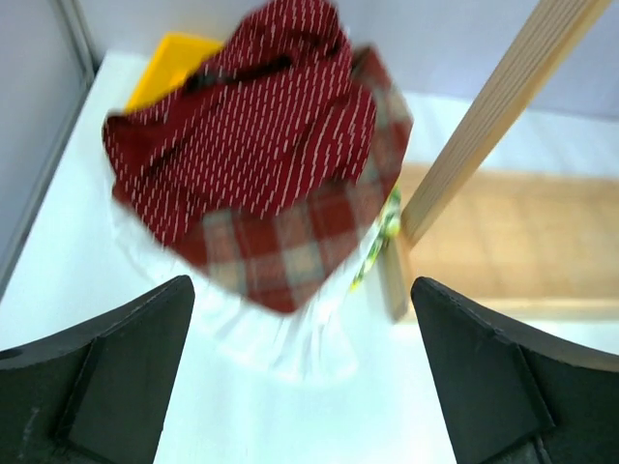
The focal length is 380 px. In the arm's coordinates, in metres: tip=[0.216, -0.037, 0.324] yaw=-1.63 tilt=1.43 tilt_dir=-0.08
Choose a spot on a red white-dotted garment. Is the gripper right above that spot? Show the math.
Red white-dotted garment: at (280, 123)
Where the gripper would land: (259, 403)
Error right in the image: about -0.007 m, after correcting for the viewing angle (in raw pixels, the point is right of the landing spot)
Error up in the image: about 0.244 m
Image right, in the arm's axes = (cos(yaw), sin(yaw)) = (cos(-1.63), sin(-1.63)) = (-0.059, -0.998)
Image up, in the arm's axes = (-sin(yaw), cos(yaw)) = (0.998, -0.059)
Move = error right * image right + error up * image up = -0.007 * (-0.059, -0.998) + 0.244 * (0.998, -0.059) = (0.244, -0.007) m
New position = tip + move = (0.216, -0.037) + (0.244, -0.007) = (0.460, -0.044) m
Length of the move = sqrt(0.244^2 + (-0.007)^2) = 0.244 m
Lined up (within 0.02 m)? 0.244 >= 0.02, so no
